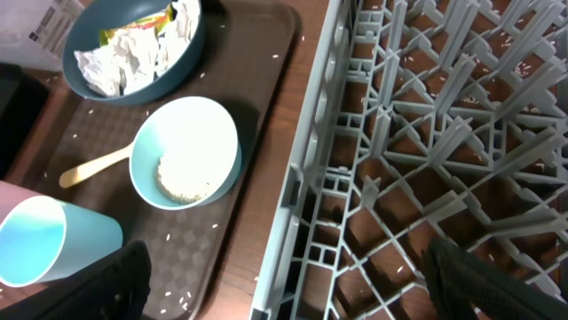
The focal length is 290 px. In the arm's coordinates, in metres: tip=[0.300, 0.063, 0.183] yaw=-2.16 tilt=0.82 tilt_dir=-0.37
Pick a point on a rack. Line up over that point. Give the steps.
Rack: at (426, 133)
Going straight down, the gripper lands at: (327, 267)
Error right in the picture ≈ 0.102 m
Error up in the picture ≈ 0.122 m
Picture right, in the arm's axes = (cos(yaw), sin(yaw)) = (cos(-2.16), sin(-2.16)) = (-0.556, -0.831)
Picture up, in the arm's axes = (-sin(yaw), cos(yaw)) = (0.831, -0.556)
Move = error right × picture right + error up × picture up = 0.102 × (-0.556, -0.831) + 0.122 × (0.831, -0.556) = (0.045, -0.153) m
Goal = tip + move = (0.300, 0.063) + (0.045, -0.153) = (0.345, -0.090) m
Length of the move = √(0.045² + (-0.153)²) = 0.159 m
Already lined up (within 0.02 m)? 0.159 ≥ 0.02, so no
